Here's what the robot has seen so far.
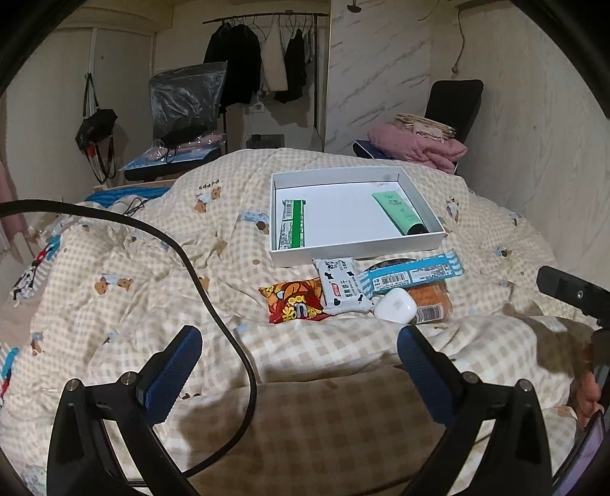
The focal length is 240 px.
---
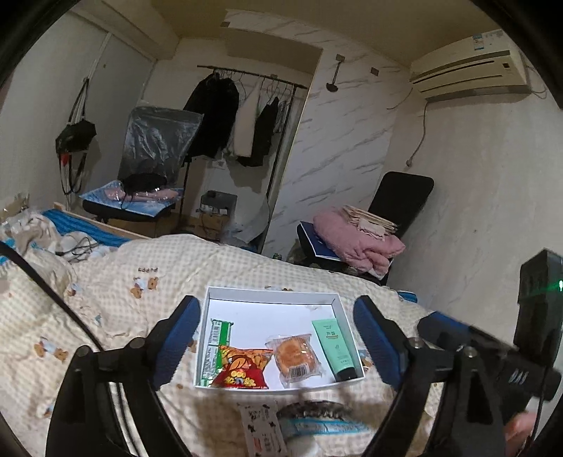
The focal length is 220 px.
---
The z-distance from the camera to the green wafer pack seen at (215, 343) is thirteen inches.
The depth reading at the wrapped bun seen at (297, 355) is twelve inches.
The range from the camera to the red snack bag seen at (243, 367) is ten inches.
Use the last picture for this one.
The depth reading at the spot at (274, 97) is fifty-six inches.
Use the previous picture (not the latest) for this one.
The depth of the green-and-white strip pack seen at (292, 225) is fifteen inches.
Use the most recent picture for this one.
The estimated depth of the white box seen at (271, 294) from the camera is sixteen inches.
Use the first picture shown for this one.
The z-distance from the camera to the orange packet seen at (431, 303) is ten inches.
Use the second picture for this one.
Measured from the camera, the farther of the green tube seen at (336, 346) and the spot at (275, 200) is the spot at (275, 200).
